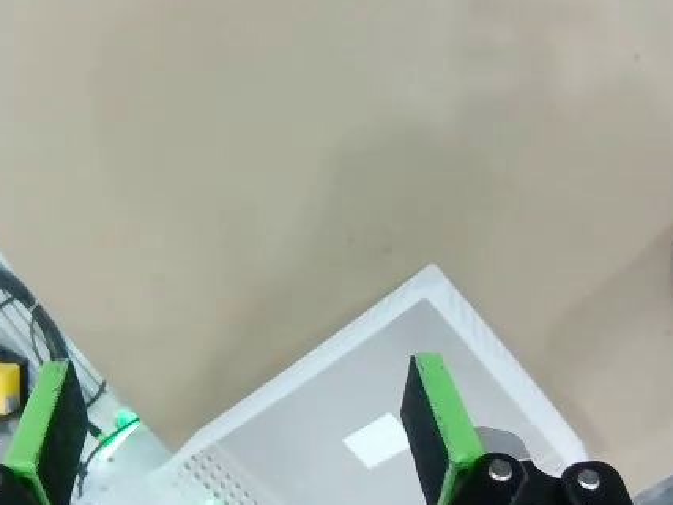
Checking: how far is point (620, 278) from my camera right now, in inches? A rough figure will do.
roughly 14 inches
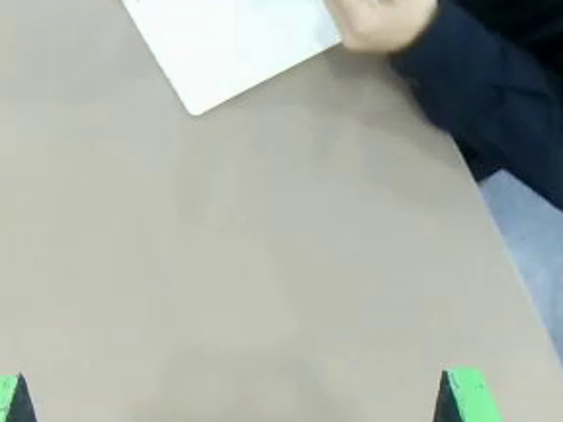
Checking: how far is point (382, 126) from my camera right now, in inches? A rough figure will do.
roughly 25 inches
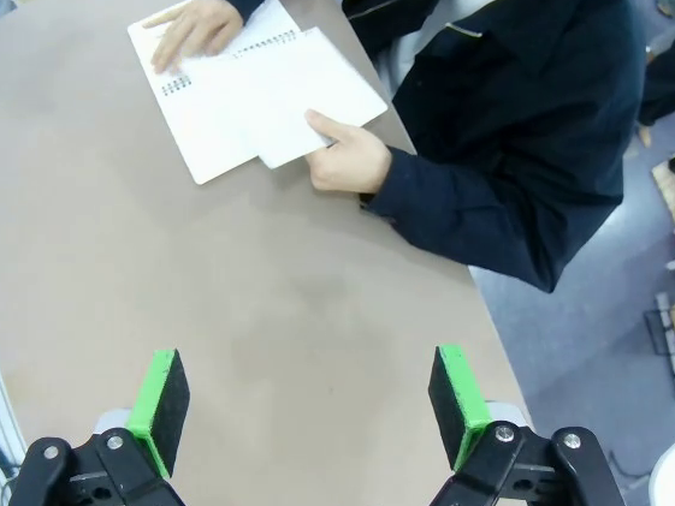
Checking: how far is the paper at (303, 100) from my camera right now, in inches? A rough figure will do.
roughly 20 inches
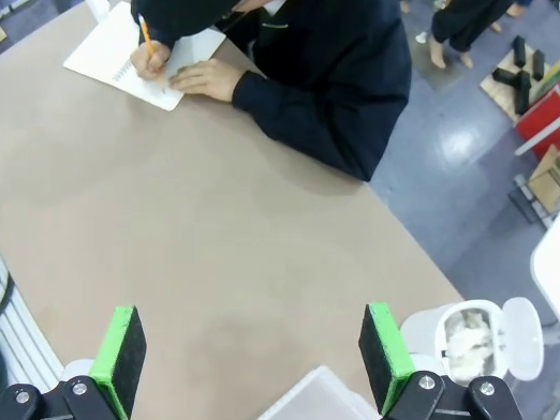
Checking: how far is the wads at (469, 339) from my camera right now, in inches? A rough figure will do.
roughly 19 inches
